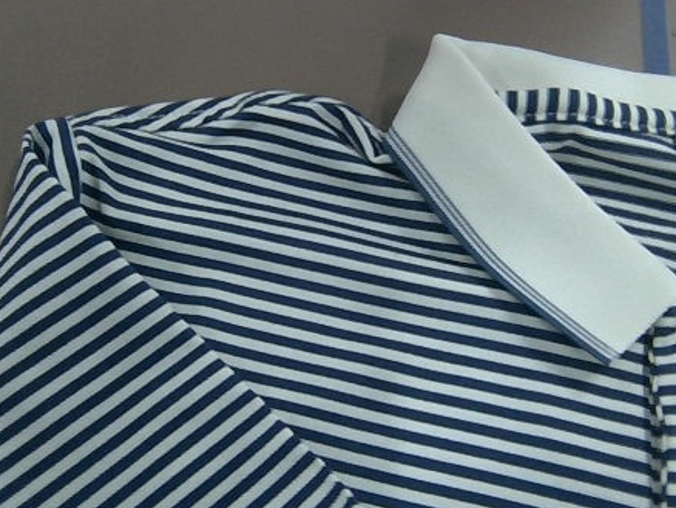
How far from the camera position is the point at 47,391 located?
0.19 meters

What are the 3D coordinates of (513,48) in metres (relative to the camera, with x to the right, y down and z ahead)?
(0.058, -0.068, 0.238)

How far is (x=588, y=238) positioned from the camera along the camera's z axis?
0.22 m

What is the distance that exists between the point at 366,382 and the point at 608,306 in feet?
0.25

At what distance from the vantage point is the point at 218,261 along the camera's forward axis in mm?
218

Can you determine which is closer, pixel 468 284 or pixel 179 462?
pixel 179 462

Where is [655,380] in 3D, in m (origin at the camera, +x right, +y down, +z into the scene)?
(0.092, 0.037, 0.212)

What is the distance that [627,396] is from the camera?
0.21 metres

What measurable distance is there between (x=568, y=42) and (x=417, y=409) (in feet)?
0.49

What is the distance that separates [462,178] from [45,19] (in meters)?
0.16

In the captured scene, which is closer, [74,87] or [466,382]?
[466,382]

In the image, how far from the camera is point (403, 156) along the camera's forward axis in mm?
224

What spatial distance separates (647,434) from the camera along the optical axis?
209 millimetres

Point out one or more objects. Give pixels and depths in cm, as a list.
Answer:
- collar [531, 226]: 22.3 cm

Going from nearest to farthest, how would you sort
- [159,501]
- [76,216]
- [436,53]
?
[159,501], [76,216], [436,53]

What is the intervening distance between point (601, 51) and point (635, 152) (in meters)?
0.05

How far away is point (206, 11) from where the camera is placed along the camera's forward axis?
257mm

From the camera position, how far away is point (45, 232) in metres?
0.21
